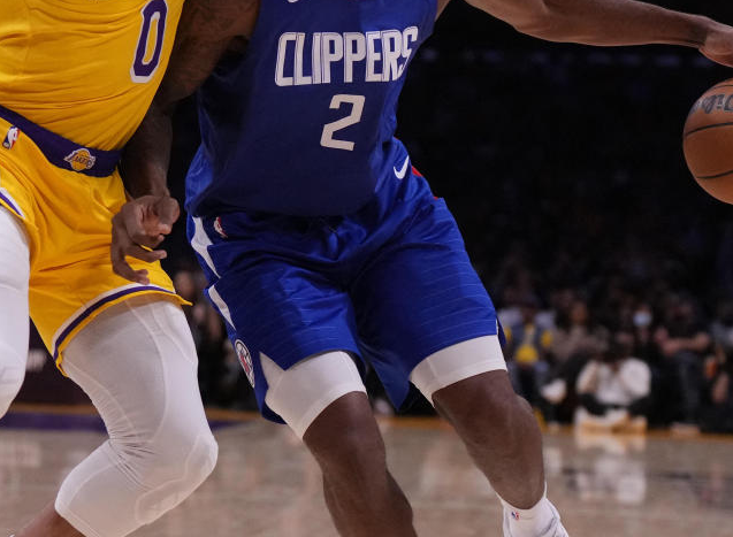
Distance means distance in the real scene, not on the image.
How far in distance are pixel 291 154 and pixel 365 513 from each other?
2.88 ft

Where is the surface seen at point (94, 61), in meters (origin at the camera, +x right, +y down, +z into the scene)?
(-0.63, -0.48, 3.64)

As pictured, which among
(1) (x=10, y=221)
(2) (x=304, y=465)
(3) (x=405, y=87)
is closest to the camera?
(1) (x=10, y=221)

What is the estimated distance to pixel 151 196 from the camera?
11.6 ft

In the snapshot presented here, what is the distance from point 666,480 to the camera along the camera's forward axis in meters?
9.69

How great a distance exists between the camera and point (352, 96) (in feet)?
12.6

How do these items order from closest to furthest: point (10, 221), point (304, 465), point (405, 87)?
point (10, 221) < point (304, 465) < point (405, 87)

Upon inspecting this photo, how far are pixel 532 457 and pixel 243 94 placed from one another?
1132mm

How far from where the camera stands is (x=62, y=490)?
3.75 meters

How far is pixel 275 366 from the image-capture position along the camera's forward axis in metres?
3.77

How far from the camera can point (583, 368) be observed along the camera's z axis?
13762 mm

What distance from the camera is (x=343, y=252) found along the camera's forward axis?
3.95 m

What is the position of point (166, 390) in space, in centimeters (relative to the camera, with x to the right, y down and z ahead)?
(-47, 28, 370)

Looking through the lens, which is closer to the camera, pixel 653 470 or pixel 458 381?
pixel 458 381

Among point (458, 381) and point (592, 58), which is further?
point (592, 58)

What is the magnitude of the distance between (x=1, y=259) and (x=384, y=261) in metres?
1.00

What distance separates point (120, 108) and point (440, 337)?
94cm

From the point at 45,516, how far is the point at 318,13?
53.9 inches

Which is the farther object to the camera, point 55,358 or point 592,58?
point 592,58

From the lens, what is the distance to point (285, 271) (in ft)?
12.7

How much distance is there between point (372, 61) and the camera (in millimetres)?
3839

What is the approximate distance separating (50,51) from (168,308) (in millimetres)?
676

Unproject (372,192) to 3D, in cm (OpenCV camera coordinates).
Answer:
(1, -19, 396)
